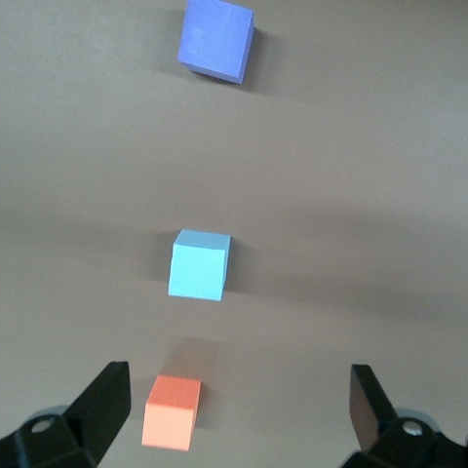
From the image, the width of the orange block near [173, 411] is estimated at 7 cm.
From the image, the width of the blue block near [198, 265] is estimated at 6 cm.
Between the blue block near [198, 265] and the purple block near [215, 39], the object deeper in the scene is the blue block.
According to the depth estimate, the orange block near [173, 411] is 47 cm from the camera.
